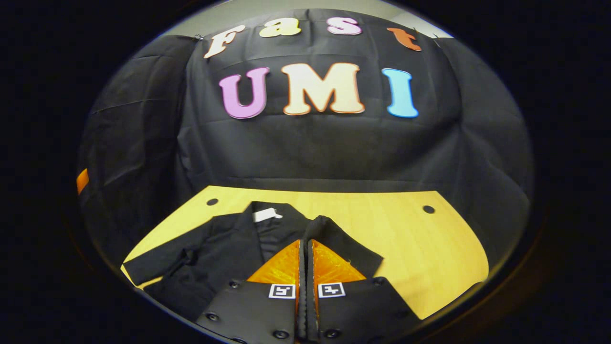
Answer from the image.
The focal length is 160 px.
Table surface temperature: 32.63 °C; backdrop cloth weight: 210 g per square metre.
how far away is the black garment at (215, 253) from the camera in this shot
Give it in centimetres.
31.6
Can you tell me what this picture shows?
A fisheye view shows a gripper with orange fingers over a black garment on a light wooden table, with colourful letters on a black cloth backdrop behind it.
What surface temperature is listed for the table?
32.63 °C
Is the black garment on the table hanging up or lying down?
It is lying down on the tabletop.
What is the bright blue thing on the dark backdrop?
It is a letter I.
